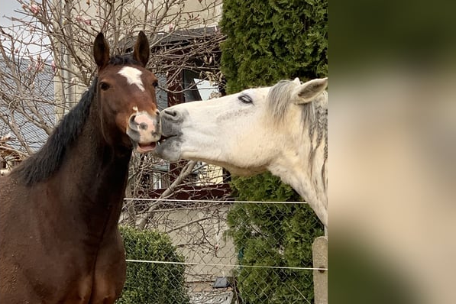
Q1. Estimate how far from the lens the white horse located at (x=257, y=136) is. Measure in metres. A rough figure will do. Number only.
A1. 3.6

